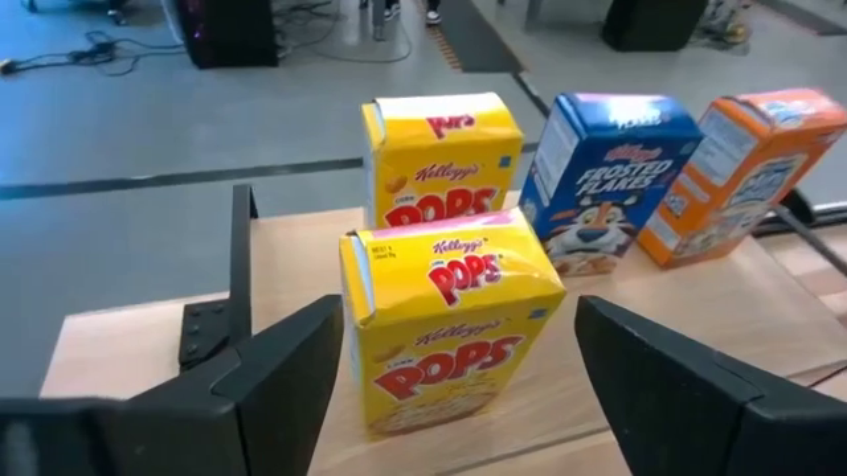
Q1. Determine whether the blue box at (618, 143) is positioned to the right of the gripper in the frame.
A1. Yes.

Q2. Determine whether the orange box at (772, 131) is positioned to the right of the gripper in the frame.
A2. Yes.

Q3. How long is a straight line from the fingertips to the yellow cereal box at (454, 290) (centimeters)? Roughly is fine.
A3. 3 cm.

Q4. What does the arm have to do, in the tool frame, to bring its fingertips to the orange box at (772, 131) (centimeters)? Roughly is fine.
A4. Right 18 cm, up 3 cm, forward 15 cm.

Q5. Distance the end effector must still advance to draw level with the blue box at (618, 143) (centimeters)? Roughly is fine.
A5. 13 cm.

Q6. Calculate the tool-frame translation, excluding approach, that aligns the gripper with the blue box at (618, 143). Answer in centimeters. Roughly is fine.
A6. Right 9 cm, up 3 cm.

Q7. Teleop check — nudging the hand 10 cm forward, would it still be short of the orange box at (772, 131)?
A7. Yes.

